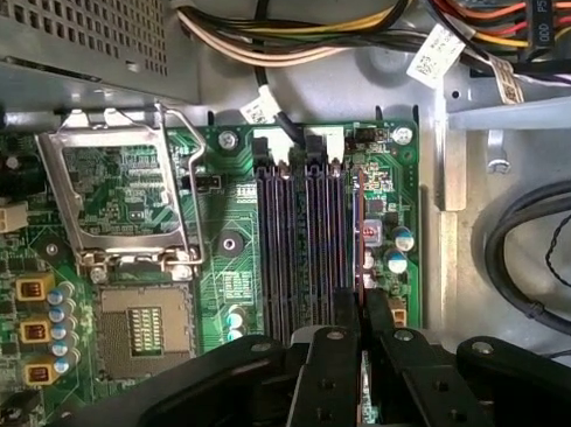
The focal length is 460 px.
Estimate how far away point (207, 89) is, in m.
0.20
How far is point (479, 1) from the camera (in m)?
0.18
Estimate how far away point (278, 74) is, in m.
0.20
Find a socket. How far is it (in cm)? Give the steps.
Position in the image: (145, 328)
Edge pixels: (103, 333), (192, 328)
Span in the image = sqrt((192 - 103)^2 + (333 - 328)^2) = 89 px
Actual span: about 3.8 cm
Distance from the camera = focal length * actual span / span in the image = 460 * 3.8 / 89 = 19.6 cm
